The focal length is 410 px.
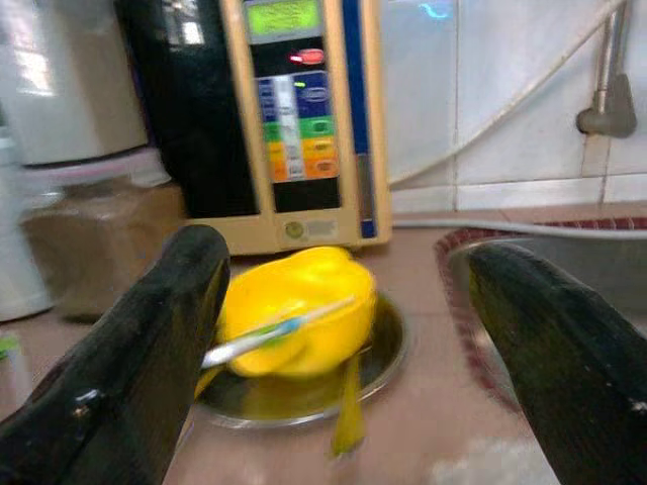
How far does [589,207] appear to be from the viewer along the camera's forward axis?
0.54m

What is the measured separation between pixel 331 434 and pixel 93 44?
36.1 cm

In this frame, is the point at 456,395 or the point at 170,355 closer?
the point at 170,355

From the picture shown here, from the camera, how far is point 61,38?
0.32m

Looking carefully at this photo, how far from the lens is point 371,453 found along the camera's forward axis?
0.22 m

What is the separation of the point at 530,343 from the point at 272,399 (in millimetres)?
195

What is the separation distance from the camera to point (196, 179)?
1.396 ft

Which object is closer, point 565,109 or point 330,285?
point 330,285

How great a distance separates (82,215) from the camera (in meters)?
0.34

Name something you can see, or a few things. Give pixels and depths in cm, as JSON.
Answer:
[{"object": "metal dish", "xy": [380, 354], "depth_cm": 27.2}]

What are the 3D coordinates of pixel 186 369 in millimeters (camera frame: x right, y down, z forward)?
(-27, 25, 78)

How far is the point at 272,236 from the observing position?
438 mm

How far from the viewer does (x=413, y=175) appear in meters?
0.56

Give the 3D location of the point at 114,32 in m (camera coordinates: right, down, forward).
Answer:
(-0.194, -0.192, 0.374)

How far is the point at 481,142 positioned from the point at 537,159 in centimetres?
7.7

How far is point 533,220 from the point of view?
0.52 meters

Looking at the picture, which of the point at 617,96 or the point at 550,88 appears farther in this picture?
the point at 550,88

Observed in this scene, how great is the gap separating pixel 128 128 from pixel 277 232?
0.17m
